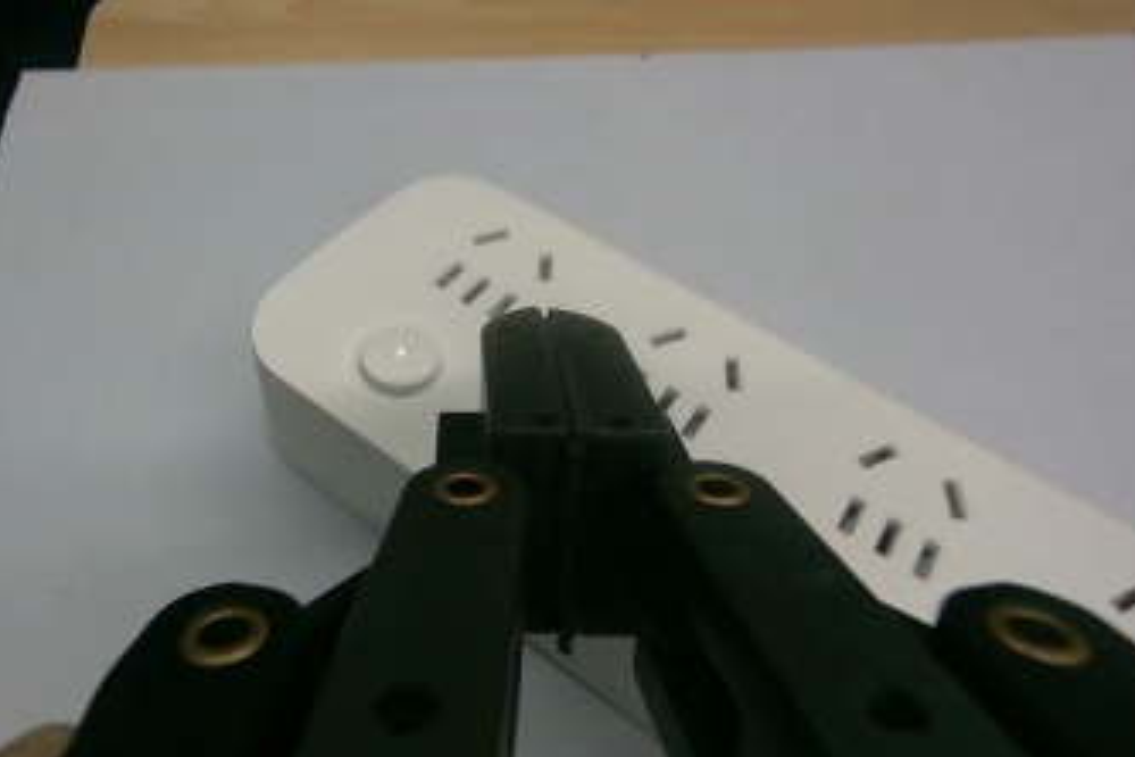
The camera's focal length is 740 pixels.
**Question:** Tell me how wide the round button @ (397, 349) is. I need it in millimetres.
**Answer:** Something like 14 millimetres.

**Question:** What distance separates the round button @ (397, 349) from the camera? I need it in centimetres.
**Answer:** About 13.0 centimetres from the camera.

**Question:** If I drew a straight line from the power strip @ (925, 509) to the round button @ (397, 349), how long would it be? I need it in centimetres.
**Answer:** Around 9.2 centimetres.

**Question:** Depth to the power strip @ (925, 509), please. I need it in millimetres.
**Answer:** Maybe 120 millimetres.

